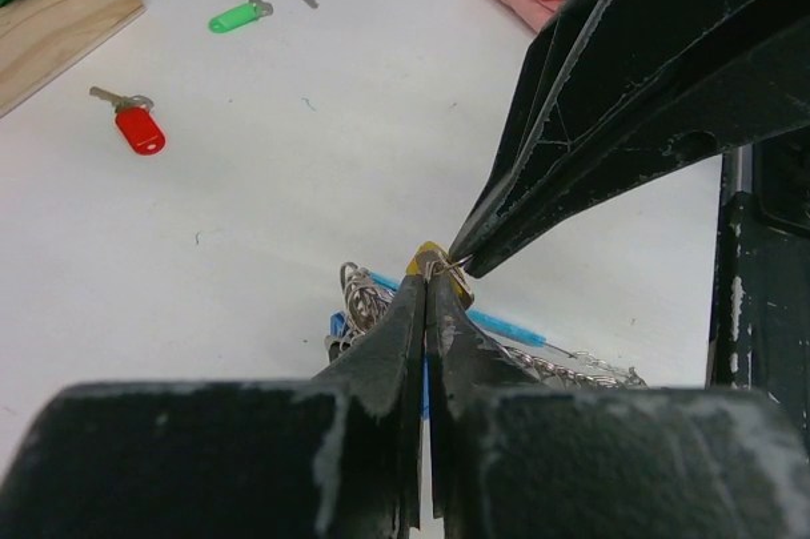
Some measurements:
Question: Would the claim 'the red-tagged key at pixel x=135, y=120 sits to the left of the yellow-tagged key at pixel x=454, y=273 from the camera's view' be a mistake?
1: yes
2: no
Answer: 2: no

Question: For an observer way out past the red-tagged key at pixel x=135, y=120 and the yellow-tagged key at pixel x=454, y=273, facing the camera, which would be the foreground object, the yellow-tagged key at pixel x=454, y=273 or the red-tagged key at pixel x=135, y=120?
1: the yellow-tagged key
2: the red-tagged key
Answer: 2: the red-tagged key

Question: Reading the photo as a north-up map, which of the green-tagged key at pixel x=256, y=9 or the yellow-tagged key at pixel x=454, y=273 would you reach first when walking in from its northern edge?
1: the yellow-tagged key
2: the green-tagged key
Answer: 2: the green-tagged key

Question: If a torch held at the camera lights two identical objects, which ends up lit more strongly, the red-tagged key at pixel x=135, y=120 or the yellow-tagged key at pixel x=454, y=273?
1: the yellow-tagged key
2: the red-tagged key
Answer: 1: the yellow-tagged key

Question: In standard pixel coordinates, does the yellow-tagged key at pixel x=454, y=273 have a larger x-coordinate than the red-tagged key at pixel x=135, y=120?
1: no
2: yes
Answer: 2: yes

